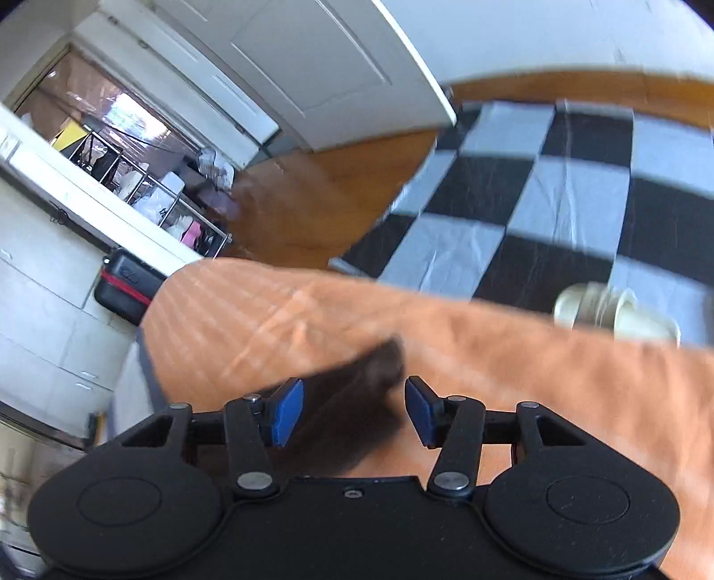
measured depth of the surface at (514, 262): 65.9cm
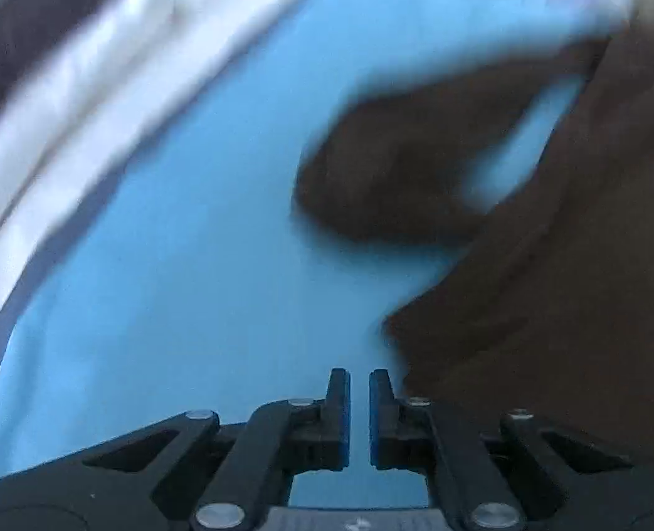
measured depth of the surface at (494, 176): 24.5cm
